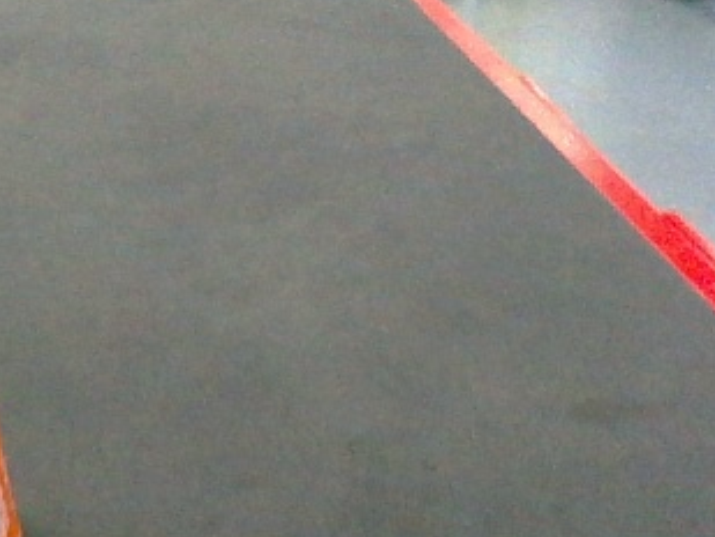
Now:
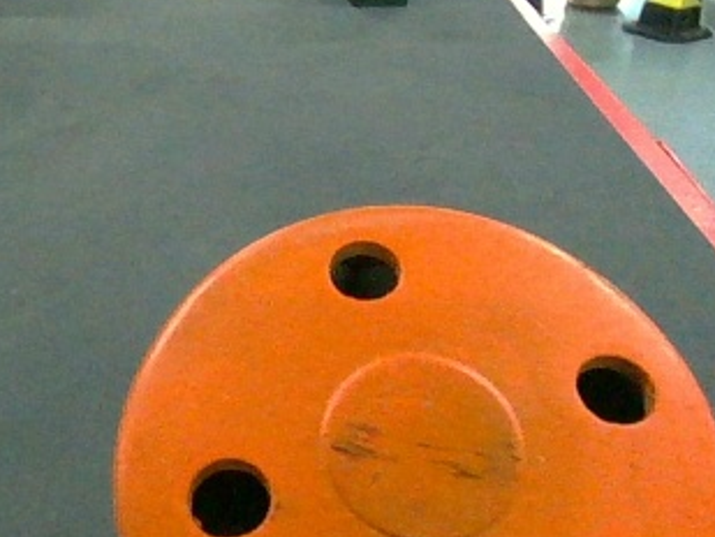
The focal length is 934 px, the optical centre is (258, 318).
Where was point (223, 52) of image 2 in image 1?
[78, 13]
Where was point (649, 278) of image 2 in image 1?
[527, 212]
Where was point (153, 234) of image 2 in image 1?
[29, 209]
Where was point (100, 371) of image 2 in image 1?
out of view
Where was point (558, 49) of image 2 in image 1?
out of view
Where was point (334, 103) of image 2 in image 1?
[199, 59]
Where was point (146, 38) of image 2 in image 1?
out of view
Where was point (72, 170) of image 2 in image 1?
out of view
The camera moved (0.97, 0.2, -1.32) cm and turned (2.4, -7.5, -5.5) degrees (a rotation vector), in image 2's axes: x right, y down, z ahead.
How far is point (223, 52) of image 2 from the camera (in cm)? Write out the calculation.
In image 1: (78, 13)
Lens distortion: small
Without the rotation = (78, 13) rotated by (-2.4, 7.5, 5.5) degrees = (231, 50)
Parallax in x = 231 - 223 = 8 px, too small to triangulate
Depth by eye ≈ 104.4 cm
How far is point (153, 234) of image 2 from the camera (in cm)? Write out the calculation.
In image 1: (29, 209)
Lens distortion: small
Without the rotation = (29, 209) rotated by (-2.4, 7.5, 5.5) degrees = (165, 235)
Parallax in x = 165 - 153 = 12 px
Pixels from centre = 165 - 258 = -93 px
Depth = (focal length × move right - pixels from centre × move ahead) / parallax = (934 × 0.97 - (-93) × (-1.32)) / 12 = (905.98 - 122.76) / 12 = 783.22 / 12 = 65.3 cm
